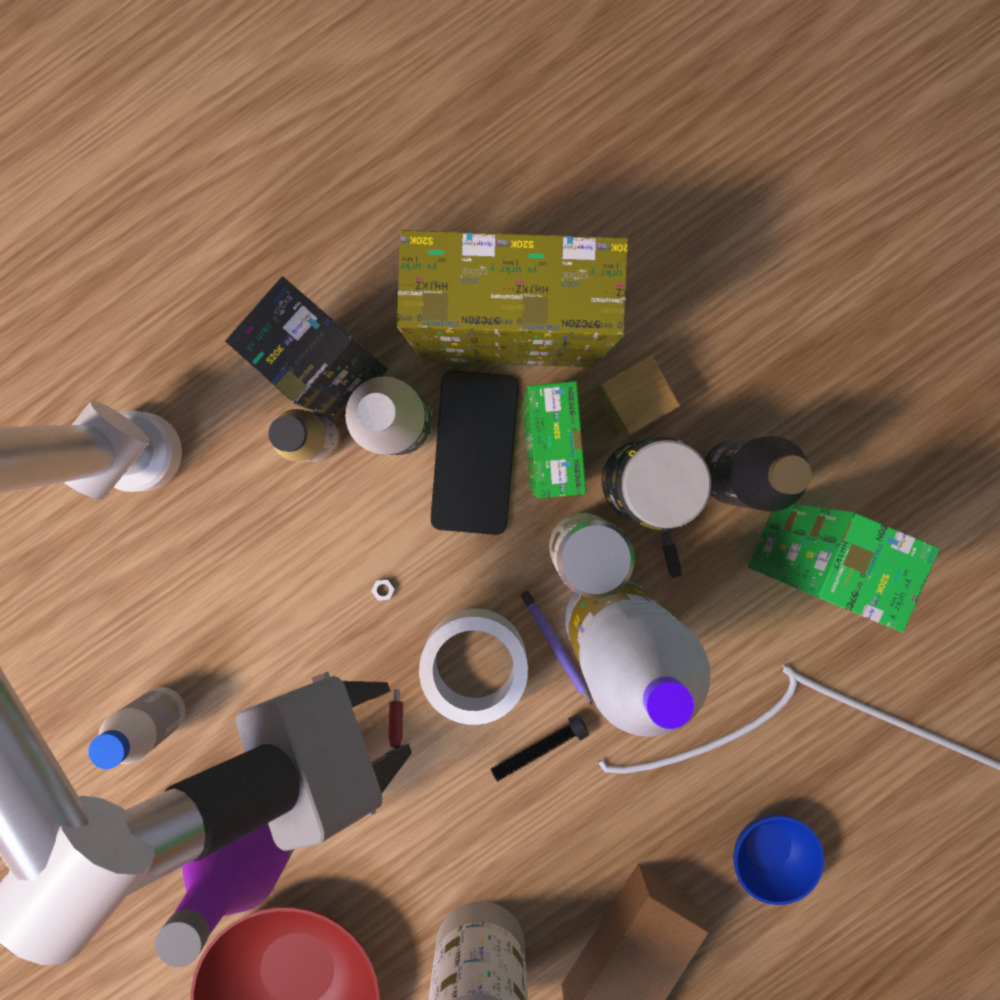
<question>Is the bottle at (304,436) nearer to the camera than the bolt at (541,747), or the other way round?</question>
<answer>bottle</answer>
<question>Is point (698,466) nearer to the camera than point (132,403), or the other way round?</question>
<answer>point (698,466)</answer>
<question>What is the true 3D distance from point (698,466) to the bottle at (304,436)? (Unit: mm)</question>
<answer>326</answer>
